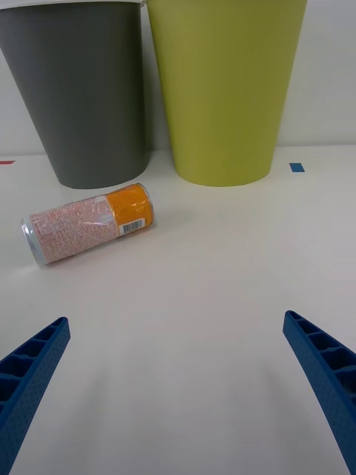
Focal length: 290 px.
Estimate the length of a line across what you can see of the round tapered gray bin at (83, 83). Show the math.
True size ~ 16.8 cm
Edges: (23, 98), (143, 93)
Size in pixels = sqrt((143 - 23)**2 + (98 - 93)**2) = 120 px
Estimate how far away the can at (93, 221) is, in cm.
29.2
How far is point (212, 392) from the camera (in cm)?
19.0
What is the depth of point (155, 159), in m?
0.545
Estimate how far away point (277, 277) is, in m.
0.271
